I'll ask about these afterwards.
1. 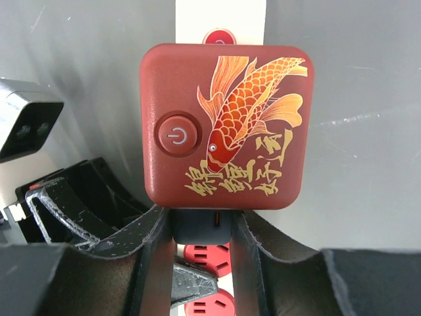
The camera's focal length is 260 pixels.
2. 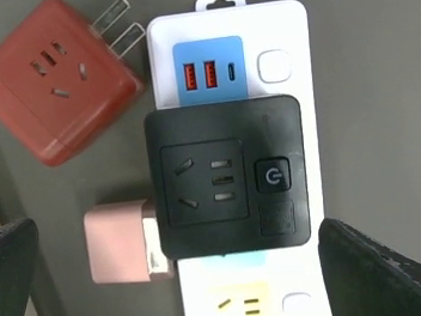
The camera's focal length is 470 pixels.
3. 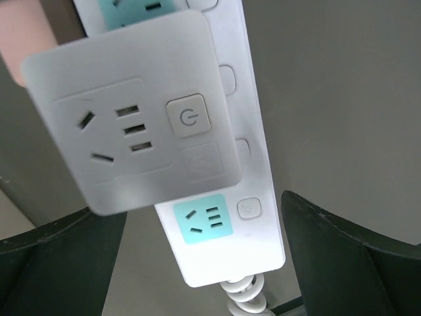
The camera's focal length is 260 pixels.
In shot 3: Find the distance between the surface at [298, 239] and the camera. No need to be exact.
It's 120 mm away.

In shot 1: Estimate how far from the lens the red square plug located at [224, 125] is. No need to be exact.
Approximately 90 mm.

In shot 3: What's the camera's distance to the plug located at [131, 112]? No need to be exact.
Somewhere near 83 mm.

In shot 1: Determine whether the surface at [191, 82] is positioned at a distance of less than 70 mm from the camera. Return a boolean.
False

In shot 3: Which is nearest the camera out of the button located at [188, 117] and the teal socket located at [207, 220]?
The button is closest.

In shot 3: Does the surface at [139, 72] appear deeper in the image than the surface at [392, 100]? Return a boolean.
False

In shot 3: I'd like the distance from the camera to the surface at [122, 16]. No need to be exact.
I'd say 121 mm.

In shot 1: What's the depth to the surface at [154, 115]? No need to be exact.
Close to 90 mm.

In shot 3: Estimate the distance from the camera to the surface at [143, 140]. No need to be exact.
Approximately 86 mm.

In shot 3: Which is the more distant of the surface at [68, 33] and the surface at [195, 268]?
My answer is the surface at [195, 268].

